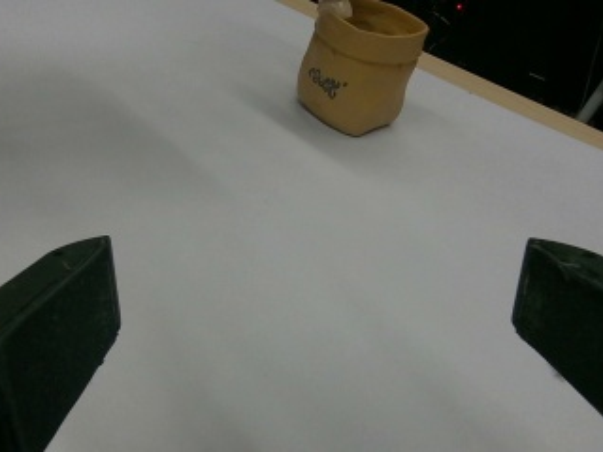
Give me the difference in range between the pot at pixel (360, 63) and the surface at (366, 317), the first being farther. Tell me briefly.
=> I'd say 77 millimetres.
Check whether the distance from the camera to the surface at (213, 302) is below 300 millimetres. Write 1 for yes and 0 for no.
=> 1
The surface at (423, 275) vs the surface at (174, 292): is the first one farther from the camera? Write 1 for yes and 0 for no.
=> 1
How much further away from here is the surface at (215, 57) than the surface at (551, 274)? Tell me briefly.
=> Around 301 millimetres deeper.
